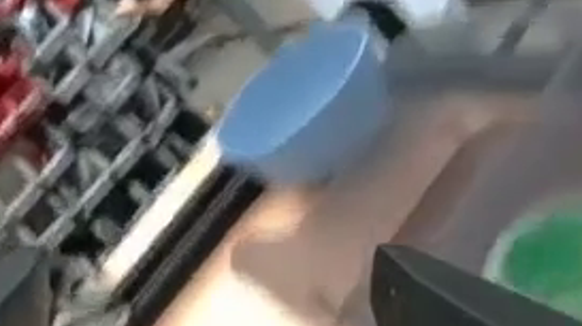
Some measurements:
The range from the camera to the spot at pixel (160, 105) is 87.4 inches.
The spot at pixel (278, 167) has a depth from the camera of 20.5 inches.
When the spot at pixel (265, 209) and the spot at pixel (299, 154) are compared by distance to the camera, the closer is the spot at pixel (299, 154).
